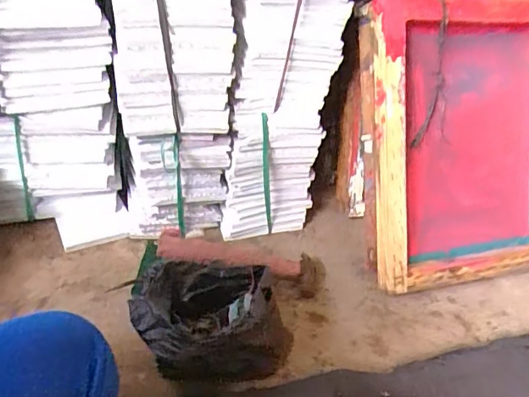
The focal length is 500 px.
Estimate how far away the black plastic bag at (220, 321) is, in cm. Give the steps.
Edge pixels: (130, 320), (282, 320)
Real span ~ 20.9 cm
Apparent span = 282 - 130 = 152 px
Distance = focal length * real span / apparent span = 500 * 20.9 / 152 = 68.8 cm
